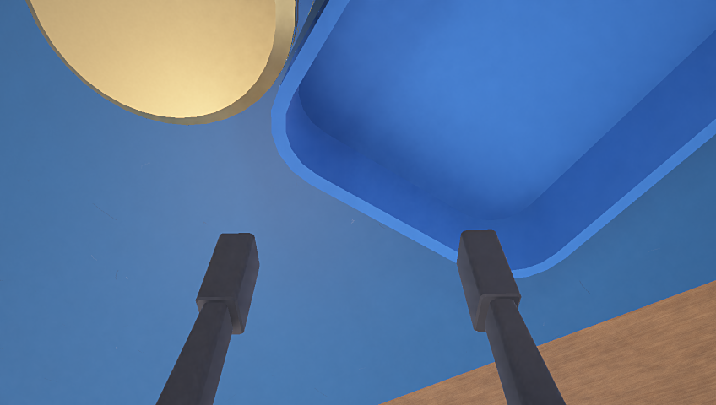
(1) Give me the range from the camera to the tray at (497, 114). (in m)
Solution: approximately 0.250 meters
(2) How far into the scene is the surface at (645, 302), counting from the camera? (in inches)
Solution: approximately 13.1 inches
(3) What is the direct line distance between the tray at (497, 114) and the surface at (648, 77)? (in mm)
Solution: approximately 76 millimeters
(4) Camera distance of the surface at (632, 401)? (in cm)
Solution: approximately 193.8 centimeters
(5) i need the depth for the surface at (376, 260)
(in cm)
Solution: approximately 31.5 centimeters
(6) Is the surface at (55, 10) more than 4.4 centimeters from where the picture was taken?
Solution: yes
